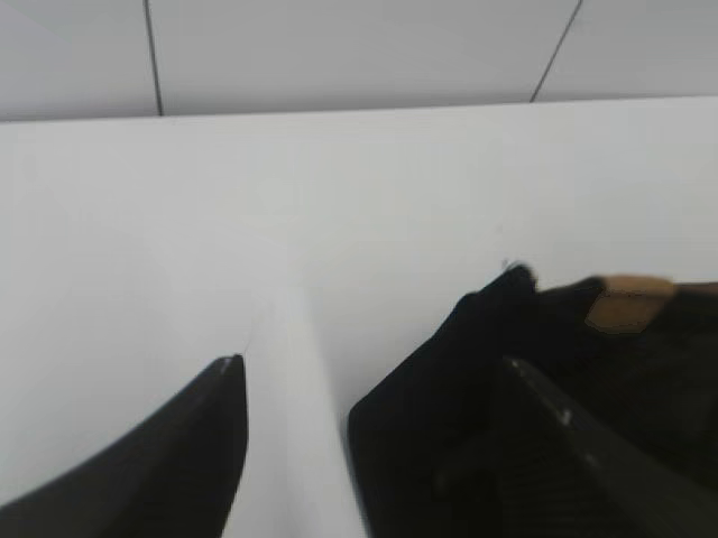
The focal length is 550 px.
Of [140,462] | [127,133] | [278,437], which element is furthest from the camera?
[127,133]

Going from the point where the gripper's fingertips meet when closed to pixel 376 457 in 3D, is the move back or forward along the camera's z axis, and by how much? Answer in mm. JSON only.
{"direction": "forward", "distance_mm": 144}

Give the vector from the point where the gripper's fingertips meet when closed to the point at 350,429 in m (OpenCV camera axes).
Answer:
(-0.007, 0.063, 0.171)

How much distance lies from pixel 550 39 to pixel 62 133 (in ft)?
1.460

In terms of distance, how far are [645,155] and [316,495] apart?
0.459m

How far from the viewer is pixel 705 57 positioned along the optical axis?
0.639 metres

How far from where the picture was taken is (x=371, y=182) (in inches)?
16.81

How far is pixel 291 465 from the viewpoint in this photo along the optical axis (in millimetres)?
285

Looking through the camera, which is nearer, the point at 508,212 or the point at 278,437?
the point at 278,437

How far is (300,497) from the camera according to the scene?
27.7 cm

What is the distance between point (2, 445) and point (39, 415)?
20 millimetres

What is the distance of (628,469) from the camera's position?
7.7 cm

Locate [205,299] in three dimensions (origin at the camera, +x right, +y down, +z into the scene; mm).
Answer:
(-92, 30, 334)

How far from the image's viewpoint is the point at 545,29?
0.537 m

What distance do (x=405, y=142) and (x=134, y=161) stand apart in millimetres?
215

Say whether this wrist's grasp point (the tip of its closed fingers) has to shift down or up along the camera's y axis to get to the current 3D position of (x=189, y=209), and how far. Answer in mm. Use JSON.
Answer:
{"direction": "up", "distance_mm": 60}

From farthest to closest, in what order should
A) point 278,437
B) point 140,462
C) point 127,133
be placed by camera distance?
point 127,133 → point 278,437 → point 140,462

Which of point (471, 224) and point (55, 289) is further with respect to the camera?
point (471, 224)

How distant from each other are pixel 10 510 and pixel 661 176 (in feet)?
1.902

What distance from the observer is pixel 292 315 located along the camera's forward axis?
33.8cm

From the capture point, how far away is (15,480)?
0.257 metres

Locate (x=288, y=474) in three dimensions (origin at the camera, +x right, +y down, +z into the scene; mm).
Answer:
(-36, 114, 282)

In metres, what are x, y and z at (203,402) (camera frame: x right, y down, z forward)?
(-0.026, 0.026, 0.094)

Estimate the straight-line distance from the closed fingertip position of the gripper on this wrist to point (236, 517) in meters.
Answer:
0.185

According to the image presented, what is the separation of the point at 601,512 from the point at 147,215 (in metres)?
0.343

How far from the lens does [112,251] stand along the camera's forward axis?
0.342 m
